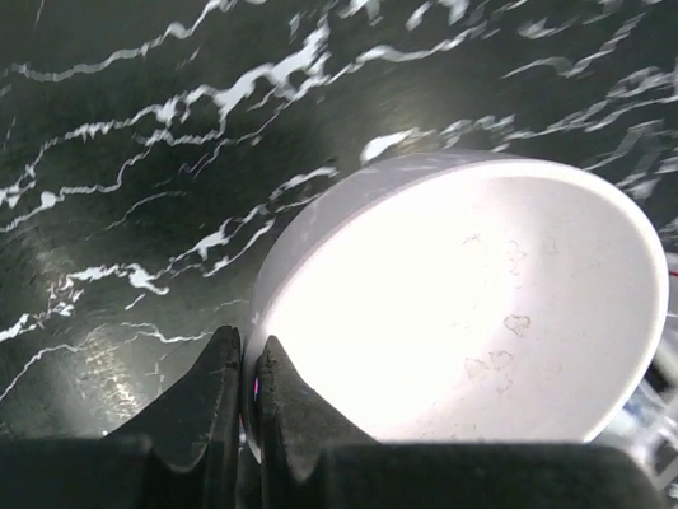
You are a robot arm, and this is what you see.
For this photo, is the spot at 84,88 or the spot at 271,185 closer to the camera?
spot at 84,88
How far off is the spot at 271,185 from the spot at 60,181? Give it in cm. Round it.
10
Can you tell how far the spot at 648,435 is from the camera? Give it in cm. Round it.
39
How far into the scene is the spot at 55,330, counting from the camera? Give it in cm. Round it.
25
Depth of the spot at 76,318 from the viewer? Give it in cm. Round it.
25
